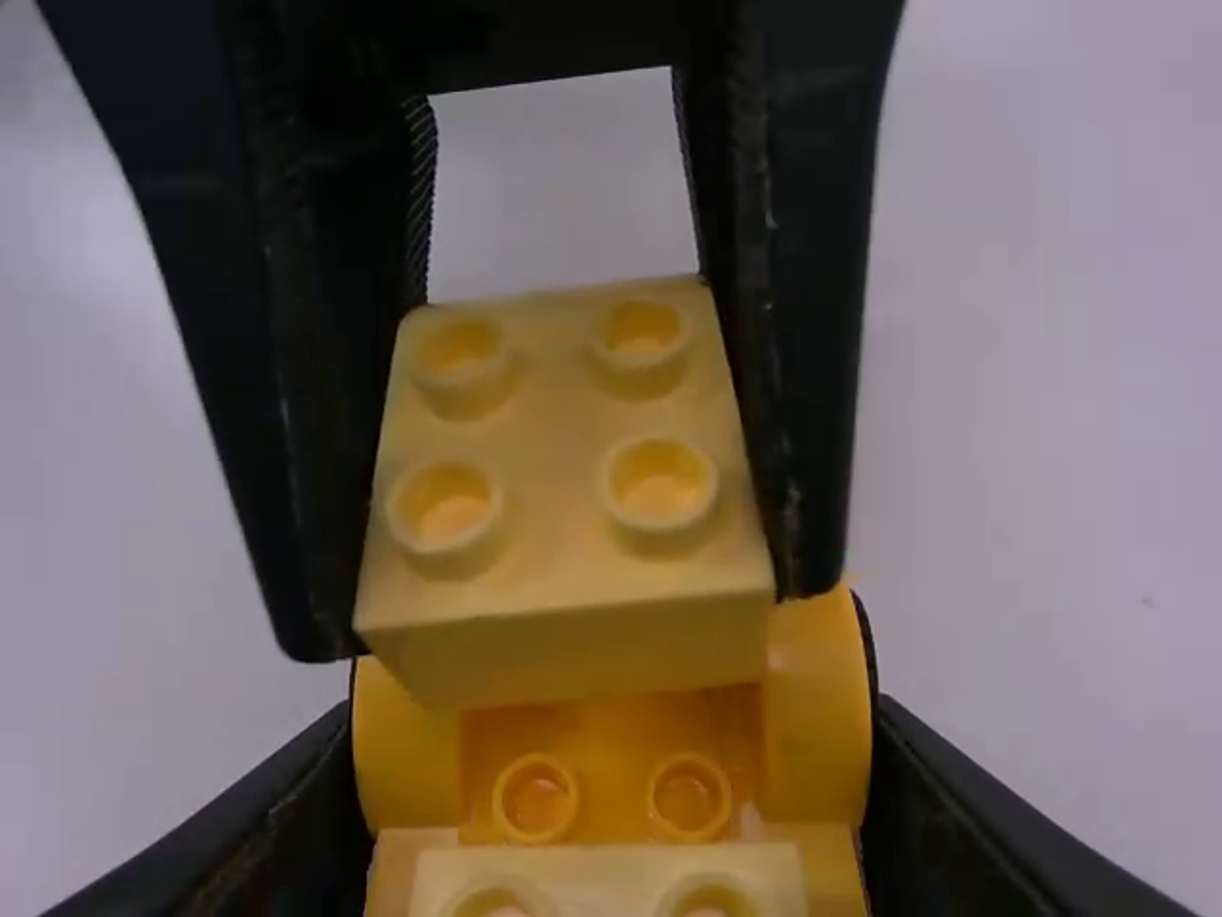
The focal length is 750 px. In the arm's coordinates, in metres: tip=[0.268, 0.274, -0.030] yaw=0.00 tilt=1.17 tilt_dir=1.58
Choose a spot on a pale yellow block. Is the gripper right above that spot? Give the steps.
Pale yellow block: pixel (564, 486)
Spot straight below the gripper: (618, 742)
Gap right in the image ≈ -0.003 m
Gap up in the image ≈ 0.005 m
Image right, in the arm's axes = (cos(yaw), sin(yaw)) = (cos(0.00), sin(0.00)) = (1.000, 0.000)
Image up, in the arm's axes = (-sin(yaw), cos(yaw)) = (0.000, 1.000)
Move = gap right × image right + gap up × image up = -0.003 × (1.000, 0.000) + 0.005 × (0.000, 1.000) = (-0.003, 0.005) m
New position = tip + move = (0.268, 0.274) + (-0.003, 0.005) = (0.265, 0.279) m
Distance to move = √((-0.003)² + 0.005²) = 0.006 m
Lined up (within 0.02 m)? 0.006 < 0.02, so yes
